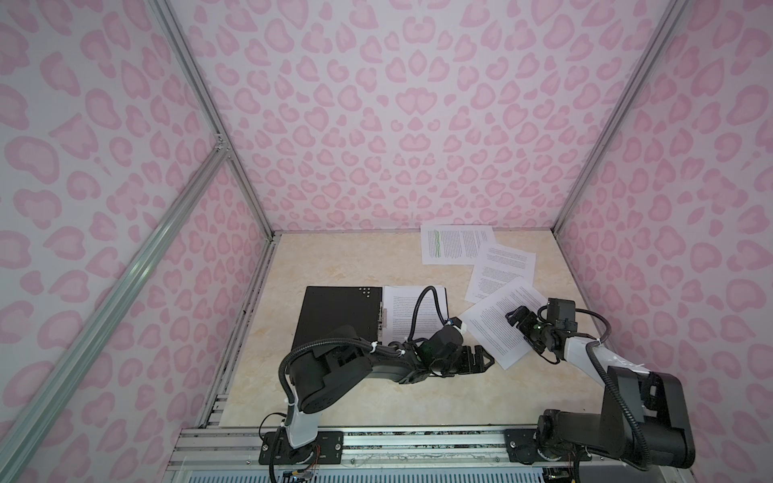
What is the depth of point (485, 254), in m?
1.15
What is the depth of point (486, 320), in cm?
97.5
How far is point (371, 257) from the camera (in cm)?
115.1
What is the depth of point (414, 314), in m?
0.72
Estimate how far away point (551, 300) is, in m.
0.76
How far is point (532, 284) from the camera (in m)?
1.07
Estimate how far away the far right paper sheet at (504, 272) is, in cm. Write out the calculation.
Physical span ≈ 22.1 cm
Edge pixels: (473, 270), (535, 275)
Apparent span = √((535 - 473)² + (275 - 270)²) = 62 px
Focal length ≈ 300 px
Depth = focal length × physical span / apparent span = 300 × 22.1 / 62 = 106.9 cm
